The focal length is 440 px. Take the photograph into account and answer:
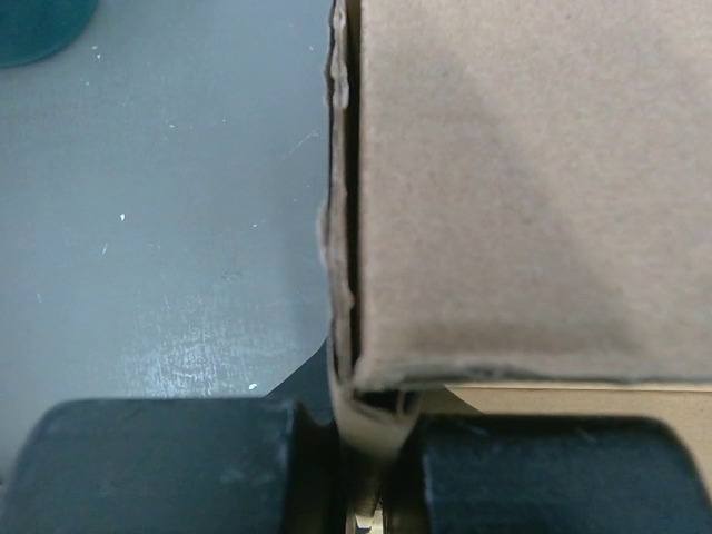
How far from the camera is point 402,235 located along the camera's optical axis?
0.214 feet

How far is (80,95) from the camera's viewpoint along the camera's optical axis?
8.63 inches

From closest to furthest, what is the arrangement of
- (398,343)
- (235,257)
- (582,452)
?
(582,452), (398,343), (235,257)

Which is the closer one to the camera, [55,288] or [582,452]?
[582,452]

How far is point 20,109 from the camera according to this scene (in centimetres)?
22.0

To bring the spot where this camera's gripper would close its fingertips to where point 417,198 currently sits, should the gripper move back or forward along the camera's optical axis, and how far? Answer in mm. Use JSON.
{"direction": "back", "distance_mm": 82}

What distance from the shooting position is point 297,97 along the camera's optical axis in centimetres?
21.5

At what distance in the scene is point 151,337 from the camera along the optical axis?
214 millimetres

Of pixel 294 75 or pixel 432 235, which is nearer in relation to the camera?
pixel 432 235

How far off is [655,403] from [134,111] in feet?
0.94

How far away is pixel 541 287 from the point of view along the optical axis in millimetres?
63

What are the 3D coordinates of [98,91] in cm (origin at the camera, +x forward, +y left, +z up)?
(21.9, 13.4, 9.0)

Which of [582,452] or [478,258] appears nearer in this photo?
[582,452]

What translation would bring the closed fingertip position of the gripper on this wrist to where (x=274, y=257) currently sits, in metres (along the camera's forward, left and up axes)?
(0.063, 0.044, 0.024)

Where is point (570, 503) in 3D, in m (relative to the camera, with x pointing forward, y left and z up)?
(0.029, -0.014, -0.016)

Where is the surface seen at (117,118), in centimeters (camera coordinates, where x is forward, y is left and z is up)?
(21.8, 12.4, 7.6)

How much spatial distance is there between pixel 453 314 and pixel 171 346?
0.19 meters

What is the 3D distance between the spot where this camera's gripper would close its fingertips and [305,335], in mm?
69

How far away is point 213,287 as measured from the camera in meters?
0.21

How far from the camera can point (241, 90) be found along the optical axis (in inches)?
8.50

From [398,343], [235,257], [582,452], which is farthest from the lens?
[235,257]

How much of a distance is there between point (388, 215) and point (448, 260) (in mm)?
11

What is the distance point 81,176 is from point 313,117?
12.1cm

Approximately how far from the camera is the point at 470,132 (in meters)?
0.07

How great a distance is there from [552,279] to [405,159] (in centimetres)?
2.9

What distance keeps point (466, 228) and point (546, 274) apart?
0.01 metres

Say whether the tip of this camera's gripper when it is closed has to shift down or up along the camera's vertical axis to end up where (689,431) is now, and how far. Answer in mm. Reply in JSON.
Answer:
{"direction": "down", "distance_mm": 53}
